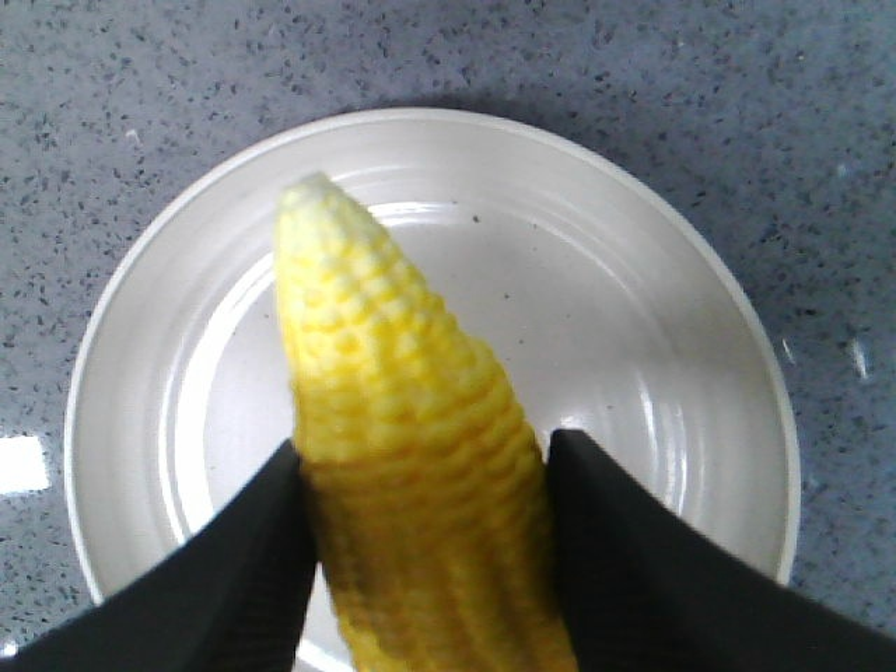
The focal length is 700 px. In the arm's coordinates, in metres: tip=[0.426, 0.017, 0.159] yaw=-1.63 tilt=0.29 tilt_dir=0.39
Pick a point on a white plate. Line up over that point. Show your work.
White plate: at (626, 336)
Going straight down, the gripper lands at: (433, 481)
Error right in the image ≈ 0.044 m
Error up in the image ≈ 0.015 m
Image right, in the arm's axes = (cos(yaw), sin(yaw)) = (cos(-1.63), sin(-1.63)) = (-0.059, -0.998)
Image up, in the arm's axes = (-sin(yaw), cos(yaw)) = (0.998, -0.059)
Move = error right × image right + error up × image up = 0.044 × (-0.059, -0.998) + 0.015 × (0.998, -0.059) = (0.012, -0.045) m
Goal = tip + move = (0.426, 0.017) + (0.012, -0.045) = (0.438, -0.028) m
Length of the move = √(0.012² + (-0.045)²) = 0.047 m
Lined up before the move (within 0.02 m)? 0.047 ≥ 0.02, so no
